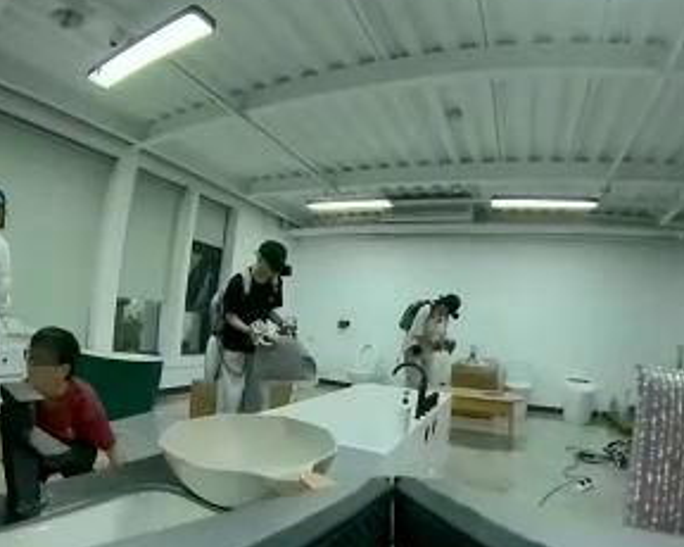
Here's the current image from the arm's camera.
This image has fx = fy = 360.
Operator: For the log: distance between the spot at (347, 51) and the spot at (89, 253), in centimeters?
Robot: They're about 306.3 centimeters apart.
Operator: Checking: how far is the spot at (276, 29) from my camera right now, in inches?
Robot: The spot at (276, 29) sits about 84.5 inches away.
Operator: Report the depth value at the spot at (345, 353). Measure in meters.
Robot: Roughly 5.338 meters.
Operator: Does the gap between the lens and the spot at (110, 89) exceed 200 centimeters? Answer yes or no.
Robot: Yes.
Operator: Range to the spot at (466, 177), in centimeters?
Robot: About 365.1 centimeters from the camera.
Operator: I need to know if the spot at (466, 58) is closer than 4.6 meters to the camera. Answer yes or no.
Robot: Yes.
